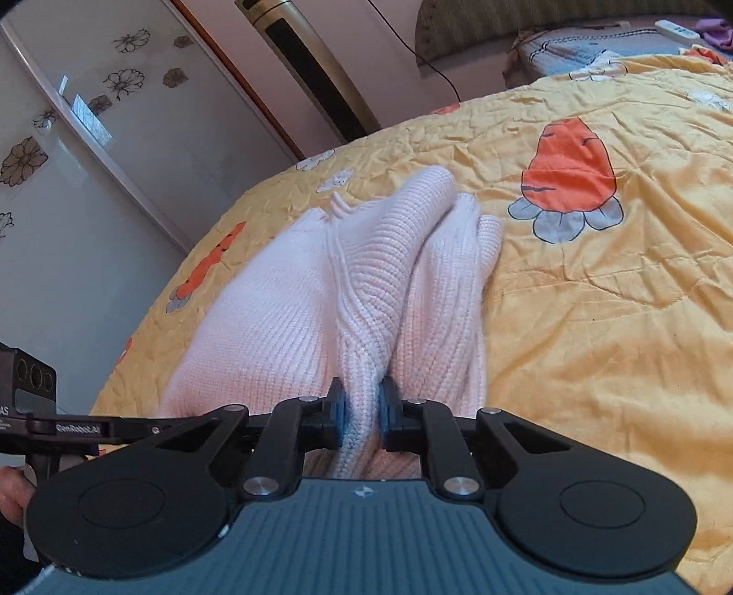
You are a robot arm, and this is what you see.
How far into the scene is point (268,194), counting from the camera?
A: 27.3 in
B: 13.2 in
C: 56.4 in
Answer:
A
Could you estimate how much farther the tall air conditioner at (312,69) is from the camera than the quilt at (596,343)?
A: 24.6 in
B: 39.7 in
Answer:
A
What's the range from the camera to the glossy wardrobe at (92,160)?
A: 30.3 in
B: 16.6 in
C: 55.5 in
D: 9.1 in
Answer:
A
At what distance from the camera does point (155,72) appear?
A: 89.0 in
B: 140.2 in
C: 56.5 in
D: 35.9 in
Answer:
D
